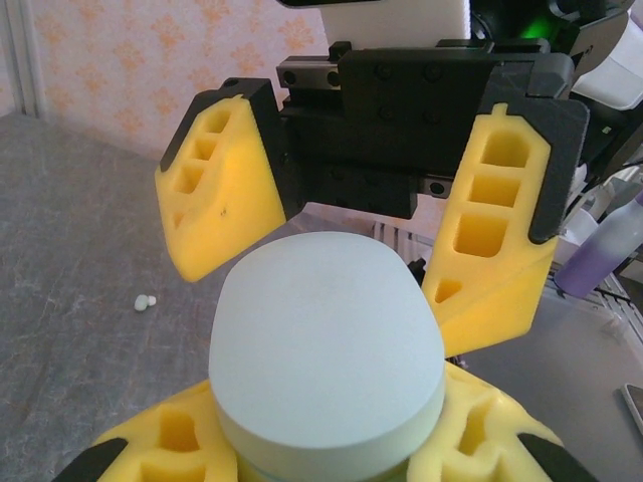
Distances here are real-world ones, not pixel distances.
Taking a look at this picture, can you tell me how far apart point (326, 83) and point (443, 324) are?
0.106m

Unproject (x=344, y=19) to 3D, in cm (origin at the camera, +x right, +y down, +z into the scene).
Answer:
(1.0, -7.8, 13.8)

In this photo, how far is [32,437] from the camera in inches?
14.06

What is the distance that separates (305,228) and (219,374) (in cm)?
66.1

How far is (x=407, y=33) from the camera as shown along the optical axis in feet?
0.437

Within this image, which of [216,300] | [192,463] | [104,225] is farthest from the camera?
[104,225]

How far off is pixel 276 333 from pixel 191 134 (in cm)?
9.5

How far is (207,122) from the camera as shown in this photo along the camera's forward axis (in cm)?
13.9

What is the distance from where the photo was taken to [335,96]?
6.23 inches

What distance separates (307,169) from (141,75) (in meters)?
0.688

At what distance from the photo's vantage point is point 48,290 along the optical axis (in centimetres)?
47.6

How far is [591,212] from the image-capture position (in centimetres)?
100.8

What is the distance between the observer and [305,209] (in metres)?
0.805

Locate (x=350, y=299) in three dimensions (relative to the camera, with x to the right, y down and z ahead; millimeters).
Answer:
(6, 11, 75)

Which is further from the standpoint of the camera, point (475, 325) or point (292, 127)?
point (292, 127)

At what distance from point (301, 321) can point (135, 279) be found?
20.24 inches

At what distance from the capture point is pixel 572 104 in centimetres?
9.7

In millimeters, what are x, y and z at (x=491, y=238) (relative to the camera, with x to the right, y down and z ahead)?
(42, -1, 95)

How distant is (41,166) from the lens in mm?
648

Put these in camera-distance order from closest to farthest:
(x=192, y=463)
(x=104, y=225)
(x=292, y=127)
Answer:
(x=192, y=463)
(x=292, y=127)
(x=104, y=225)

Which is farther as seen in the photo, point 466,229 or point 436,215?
point 436,215

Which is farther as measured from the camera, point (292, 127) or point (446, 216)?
point (292, 127)

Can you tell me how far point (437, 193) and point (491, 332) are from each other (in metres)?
0.076
